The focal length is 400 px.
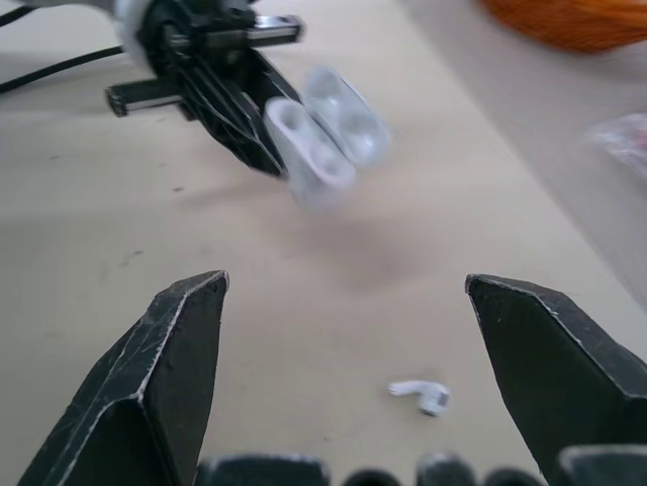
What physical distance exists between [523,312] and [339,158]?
0.366ft

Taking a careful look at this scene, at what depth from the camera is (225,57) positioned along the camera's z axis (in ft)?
0.625

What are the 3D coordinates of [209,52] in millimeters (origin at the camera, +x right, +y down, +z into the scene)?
(-54, -90, 184)

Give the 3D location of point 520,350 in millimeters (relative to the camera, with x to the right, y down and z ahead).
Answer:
(40, 22, 81)

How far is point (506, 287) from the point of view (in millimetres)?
84

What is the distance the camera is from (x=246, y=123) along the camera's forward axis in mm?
174

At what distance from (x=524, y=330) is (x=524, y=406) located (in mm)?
16

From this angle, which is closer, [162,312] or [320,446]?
[162,312]

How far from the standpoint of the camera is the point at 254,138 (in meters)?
0.174

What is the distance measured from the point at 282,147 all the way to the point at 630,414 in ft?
0.474

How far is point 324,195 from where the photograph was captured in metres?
0.168

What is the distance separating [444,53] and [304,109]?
0.267 m

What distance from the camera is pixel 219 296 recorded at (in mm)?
97

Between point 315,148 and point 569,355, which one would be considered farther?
point 315,148

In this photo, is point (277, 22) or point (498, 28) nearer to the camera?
point (277, 22)

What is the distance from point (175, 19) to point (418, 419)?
0.226 metres

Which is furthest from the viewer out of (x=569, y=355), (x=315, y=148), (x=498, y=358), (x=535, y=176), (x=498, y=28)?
(x=498, y=28)

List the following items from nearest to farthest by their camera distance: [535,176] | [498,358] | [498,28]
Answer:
[498,358], [535,176], [498,28]

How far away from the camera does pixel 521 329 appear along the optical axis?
8.0 centimetres

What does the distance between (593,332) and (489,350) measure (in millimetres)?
31

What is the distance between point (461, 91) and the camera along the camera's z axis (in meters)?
0.355

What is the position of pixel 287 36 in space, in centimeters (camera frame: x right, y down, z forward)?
(-2.0, -11.1, 20.9)

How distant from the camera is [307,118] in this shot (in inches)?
6.94
